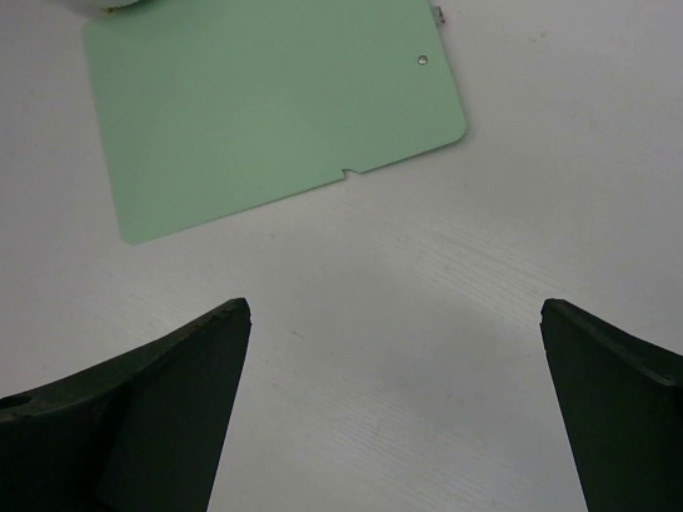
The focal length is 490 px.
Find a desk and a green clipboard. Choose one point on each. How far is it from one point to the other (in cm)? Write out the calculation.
Desk: at (594, 118), depth ~ 38.7 cm
Green clipboard: at (269, 105), depth ~ 41.9 cm
Gap in the image plane ~ 26.6 cm
Depth gap = 41.9 - 38.7 = 3.2 cm
Distance = sqrt(gap in the image plane**2 + depth gap**2) = sqrt(26.6**2 + 3.2**2) = 26.8 cm
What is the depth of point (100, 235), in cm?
42.3
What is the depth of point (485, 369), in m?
0.373
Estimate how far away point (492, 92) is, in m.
0.399
